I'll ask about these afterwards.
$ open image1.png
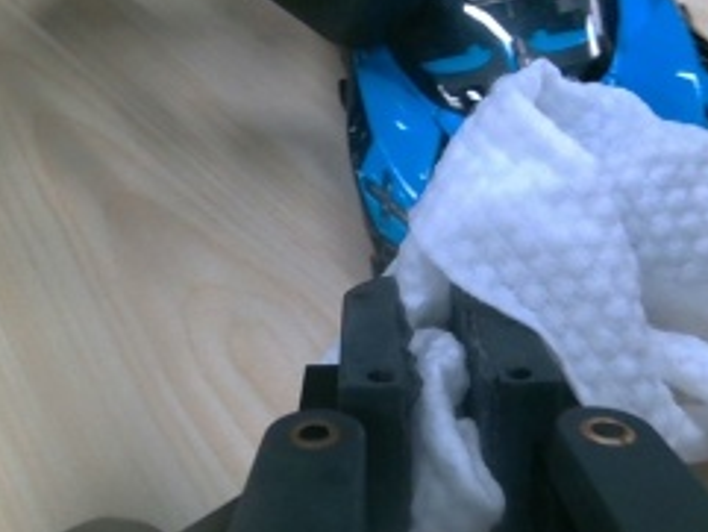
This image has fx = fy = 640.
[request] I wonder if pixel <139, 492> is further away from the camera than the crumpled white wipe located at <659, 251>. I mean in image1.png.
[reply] yes
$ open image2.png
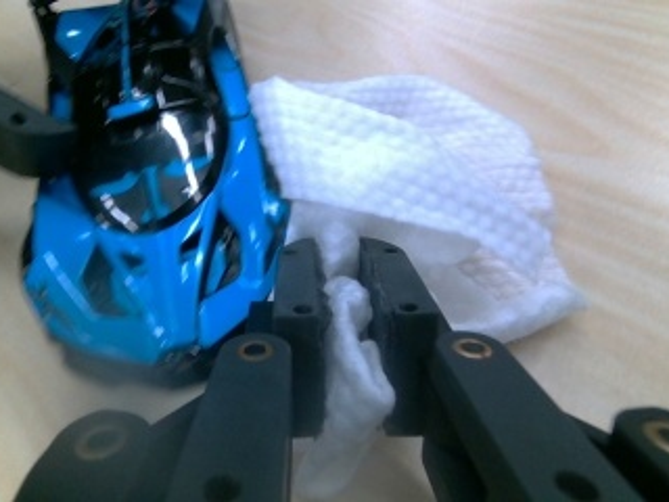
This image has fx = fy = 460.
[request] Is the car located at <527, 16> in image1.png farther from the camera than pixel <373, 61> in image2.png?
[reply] no
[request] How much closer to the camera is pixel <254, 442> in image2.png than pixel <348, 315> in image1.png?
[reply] 1.4 inches
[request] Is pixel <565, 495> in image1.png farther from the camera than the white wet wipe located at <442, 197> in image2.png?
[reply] no
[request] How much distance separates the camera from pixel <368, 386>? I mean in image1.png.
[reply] 2.6 inches
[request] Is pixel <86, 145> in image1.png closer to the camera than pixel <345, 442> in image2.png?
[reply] no
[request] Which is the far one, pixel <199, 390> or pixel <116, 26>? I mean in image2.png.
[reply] pixel <116, 26>
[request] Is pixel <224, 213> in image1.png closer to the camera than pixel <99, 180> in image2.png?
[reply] no
